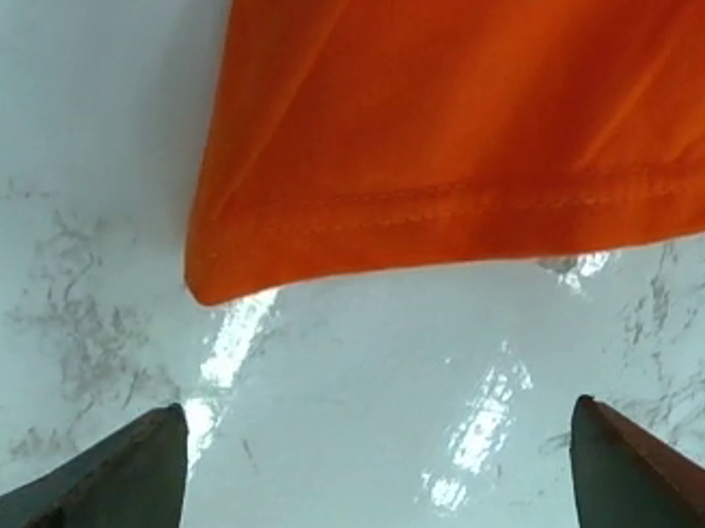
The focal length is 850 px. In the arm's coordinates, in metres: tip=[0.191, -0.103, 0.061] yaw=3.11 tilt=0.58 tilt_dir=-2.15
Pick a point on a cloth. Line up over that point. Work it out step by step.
Cloth: at (516, 22)
Spot straight below the gripper: (300, 317)
Error right in the image: about 0.048 m
Error up in the image: about 0.065 m
Image right, in the arm's axes = (cos(yaw), sin(yaw)) = (cos(3.11), sin(3.11)) = (-1.000, 0.032)
Image up, in the arm's axes = (-sin(yaw), cos(yaw)) = (-0.032, -1.000)
Move = error right * image right + error up * image up = 0.048 * (-1.000, 0.032) + 0.065 * (-0.032, -1.000) = (-0.050, -0.063) m
New position = tip + move = (0.191, -0.103) + (-0.050, -0.063) = (0.141, -0.166) m
Length of the move = sqrt((-0.050)^2 + (-0.063)^2) = 0.080 m
Lined up already (within 0.02 m)? 0.080 >= 0.02, so no
